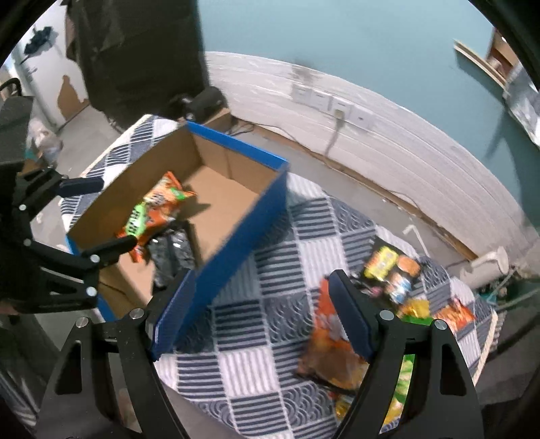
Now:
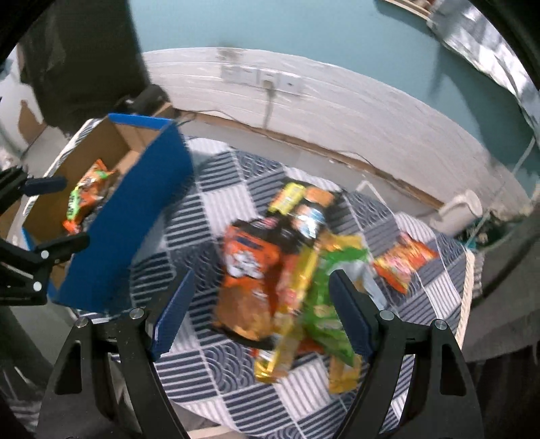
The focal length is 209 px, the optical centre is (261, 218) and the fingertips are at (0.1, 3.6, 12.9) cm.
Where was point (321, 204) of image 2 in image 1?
[410, 274]
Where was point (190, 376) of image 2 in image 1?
[266, 414]
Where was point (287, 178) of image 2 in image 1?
[376, 237]
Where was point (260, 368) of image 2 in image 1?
[340, 409]
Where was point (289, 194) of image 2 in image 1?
[383, 259]
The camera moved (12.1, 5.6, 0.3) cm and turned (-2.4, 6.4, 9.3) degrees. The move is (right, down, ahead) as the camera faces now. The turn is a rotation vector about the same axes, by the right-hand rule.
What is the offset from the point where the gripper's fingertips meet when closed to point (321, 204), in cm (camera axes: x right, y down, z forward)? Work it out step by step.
Match in image 1: (410, 274)
Lens distortion: too large to triangulate
Depth by eye: about 26.3 cm
Right of the camera: about 7.8 cm
Down from the camera: about -1.8 cm
Offset = (right, down, depth) - fingertips = (7.8, -1.8, 26.3) - (0.1, 3.6, 12.9) = (7.7, -5.4, 13.4) cm
Between the fingers? no
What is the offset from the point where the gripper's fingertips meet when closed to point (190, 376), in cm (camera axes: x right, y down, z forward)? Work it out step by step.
Match in image 1: (266, 414)
Lens distortion: too large to triangulate
Depth by eye: about 20.7 cm
Right of the camera: about -9.5 cm
Down from the camera: about 21.0 cm
Offset = (right, down, depth) - fingertips = (-9.5, 21.0, 20.7) - (0.1, 3.6, 12.9) = (-9.6, 17.4, 7.8) cm
Between the fingers? no
